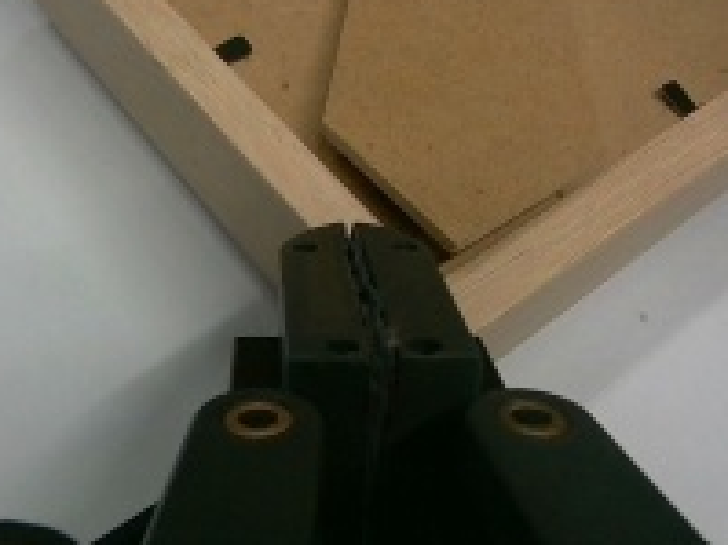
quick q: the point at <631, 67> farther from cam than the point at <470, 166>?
Yes.
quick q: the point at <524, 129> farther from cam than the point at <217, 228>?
No.
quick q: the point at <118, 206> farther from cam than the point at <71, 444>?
Yes.
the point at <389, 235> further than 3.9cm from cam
Yes.
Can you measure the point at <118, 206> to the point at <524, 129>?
My estimate is 7.4cm.
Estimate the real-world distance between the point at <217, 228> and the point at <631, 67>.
~7.7cm
